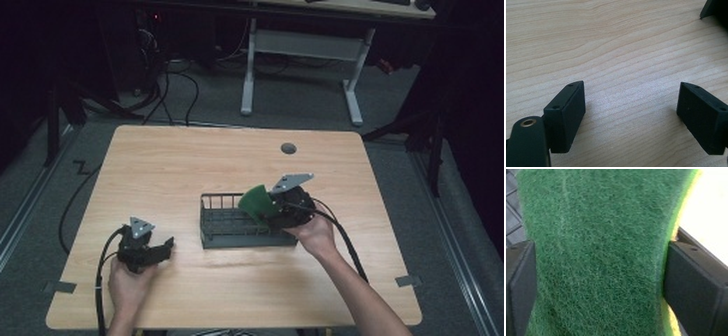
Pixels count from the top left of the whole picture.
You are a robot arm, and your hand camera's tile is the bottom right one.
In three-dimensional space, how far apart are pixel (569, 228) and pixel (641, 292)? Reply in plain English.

Measured in 3D, the distance from pixel (569, 228) to pixel (641, 292) is 3.6 centimeters.

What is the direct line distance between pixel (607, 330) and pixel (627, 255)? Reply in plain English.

The Euclidean distance from pixel (607, 330) to pixel (627, 255) measures 2.9 centimeters.

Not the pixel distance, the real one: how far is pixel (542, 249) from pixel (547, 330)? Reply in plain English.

The segment joining pixel (542, 249) and pixel (547, 330) has a length of 3.3 centimeters.

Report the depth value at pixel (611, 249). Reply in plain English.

From where the picture was taken, pixel (611, 249) is about 9.5 centimeters away.

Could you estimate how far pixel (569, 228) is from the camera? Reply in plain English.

Measured from the camera, pixel (569, 228) is 9.9 centimeters away.

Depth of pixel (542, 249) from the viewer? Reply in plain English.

Seen from the camera, pixel (542, 249) lies at a depth of 10.3 centimeters.

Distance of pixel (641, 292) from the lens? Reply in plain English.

The distance between the lens and pixel (641, 292) is 8.9 centimeters.

